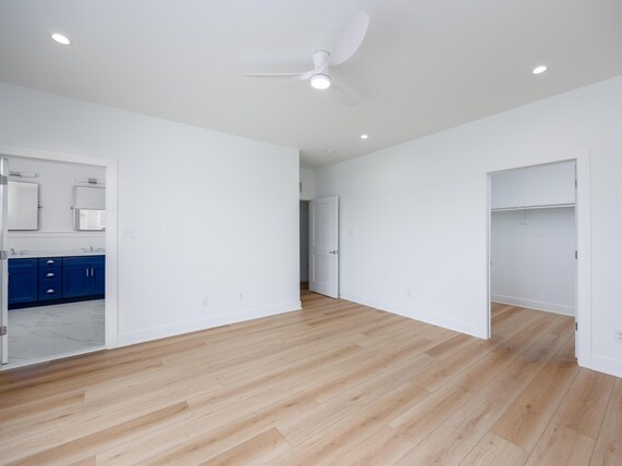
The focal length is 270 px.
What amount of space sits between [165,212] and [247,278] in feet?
4.82

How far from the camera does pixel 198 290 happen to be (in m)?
3.77

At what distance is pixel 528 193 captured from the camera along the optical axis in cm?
428

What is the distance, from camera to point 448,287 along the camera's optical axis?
363cm

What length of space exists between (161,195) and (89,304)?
135 inches

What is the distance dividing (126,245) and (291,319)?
238 centimetres

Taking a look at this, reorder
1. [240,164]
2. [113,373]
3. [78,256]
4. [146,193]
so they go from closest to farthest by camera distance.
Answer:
[113,373]
[146,193]
[240,164]
[78,256]

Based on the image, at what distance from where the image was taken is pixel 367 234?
4886mm

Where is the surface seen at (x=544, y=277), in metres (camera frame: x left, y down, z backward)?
(-3.95, 0.75, -4.33)

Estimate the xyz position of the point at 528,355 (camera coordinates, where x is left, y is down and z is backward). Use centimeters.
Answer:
(-238, 133, -280)

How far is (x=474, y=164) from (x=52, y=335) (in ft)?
19.4

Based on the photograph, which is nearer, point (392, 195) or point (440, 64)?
point (440, 64)

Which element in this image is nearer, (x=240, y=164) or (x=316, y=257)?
(x=240, y=164)

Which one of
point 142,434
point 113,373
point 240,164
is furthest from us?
point 240,164

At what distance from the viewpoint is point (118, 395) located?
2295 mm

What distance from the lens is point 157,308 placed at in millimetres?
3470

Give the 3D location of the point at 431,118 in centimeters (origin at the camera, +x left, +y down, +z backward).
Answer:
(-153, -144, -329)

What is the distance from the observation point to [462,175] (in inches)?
137

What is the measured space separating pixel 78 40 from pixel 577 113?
4.43 metres

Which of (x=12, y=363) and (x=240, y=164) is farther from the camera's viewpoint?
(x=240, y=164)

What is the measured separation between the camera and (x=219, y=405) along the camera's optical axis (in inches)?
83.7

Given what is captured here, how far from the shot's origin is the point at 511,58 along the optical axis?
83.3 inches

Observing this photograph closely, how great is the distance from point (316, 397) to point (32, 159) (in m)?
3.68
